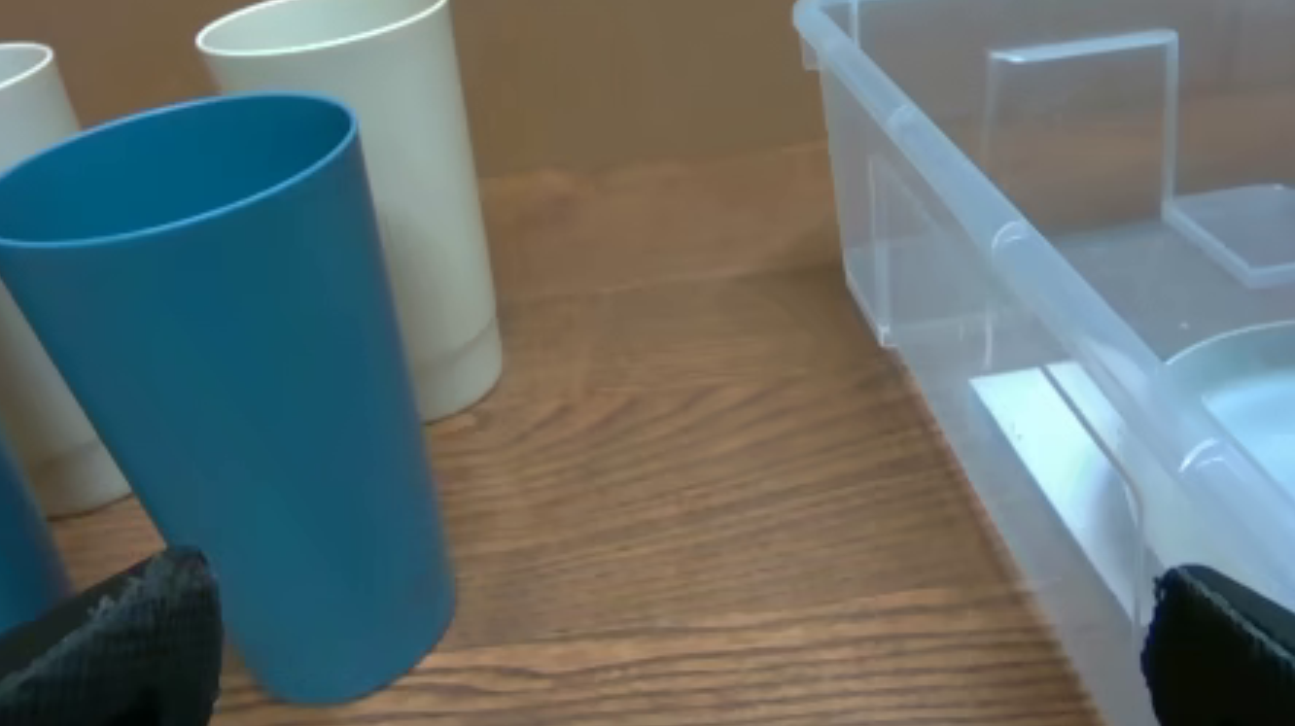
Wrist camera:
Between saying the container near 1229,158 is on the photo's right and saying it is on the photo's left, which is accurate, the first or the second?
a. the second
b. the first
b
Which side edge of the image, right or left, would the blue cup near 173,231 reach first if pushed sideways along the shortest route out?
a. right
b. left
b
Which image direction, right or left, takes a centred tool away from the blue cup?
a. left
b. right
b
